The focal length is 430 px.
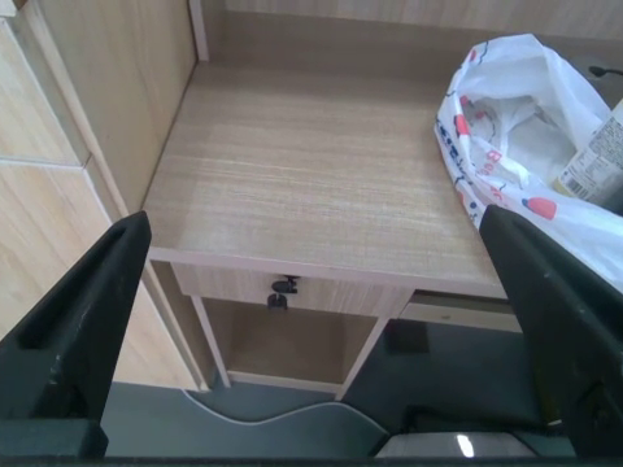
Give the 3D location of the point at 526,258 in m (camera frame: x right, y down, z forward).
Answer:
(0.054, 0.007, 0.113)

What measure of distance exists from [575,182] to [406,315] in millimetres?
244

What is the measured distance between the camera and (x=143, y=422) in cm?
96.1

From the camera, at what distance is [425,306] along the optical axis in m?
0.528

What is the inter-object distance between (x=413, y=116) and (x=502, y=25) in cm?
27.1

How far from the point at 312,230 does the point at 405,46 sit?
38.7cm

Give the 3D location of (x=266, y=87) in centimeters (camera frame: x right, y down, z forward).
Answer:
(-6.2, -20.1, 58.3)

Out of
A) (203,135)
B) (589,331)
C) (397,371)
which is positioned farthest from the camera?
(397,371)

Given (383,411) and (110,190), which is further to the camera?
(383,411)

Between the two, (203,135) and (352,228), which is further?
(203,135)

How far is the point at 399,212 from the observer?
483 mm

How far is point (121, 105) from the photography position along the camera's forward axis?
37.7 cm

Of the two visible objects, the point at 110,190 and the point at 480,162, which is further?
the point at 480,162

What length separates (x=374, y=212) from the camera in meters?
0.479

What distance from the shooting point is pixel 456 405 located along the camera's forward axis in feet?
3.454

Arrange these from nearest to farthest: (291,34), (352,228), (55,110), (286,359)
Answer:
(55,110), (352,228), (291,34), (286,359)

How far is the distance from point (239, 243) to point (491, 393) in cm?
91.2

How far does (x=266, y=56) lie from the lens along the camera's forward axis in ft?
2.054

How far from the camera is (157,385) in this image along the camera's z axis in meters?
0.972

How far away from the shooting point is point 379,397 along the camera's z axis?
3.426 feet

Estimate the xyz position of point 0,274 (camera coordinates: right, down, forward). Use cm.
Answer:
(-39.9, 5.3, 50.7)

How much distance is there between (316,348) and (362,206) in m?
0.582

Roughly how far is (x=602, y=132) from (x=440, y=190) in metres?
0.161
